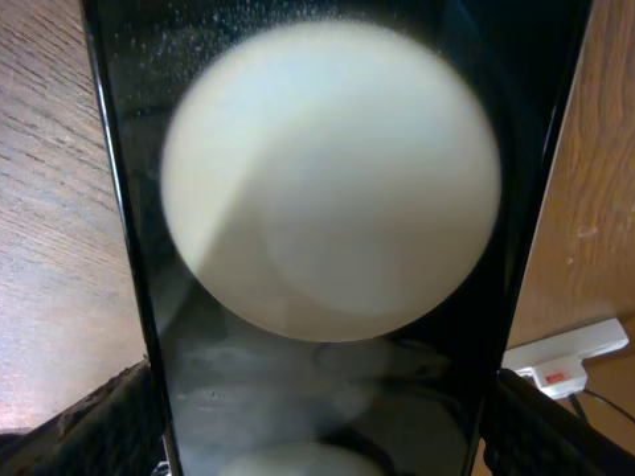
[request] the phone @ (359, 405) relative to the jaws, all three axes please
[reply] The move is 0.3 in to the right, 0.0 in down and 0.1 in back.
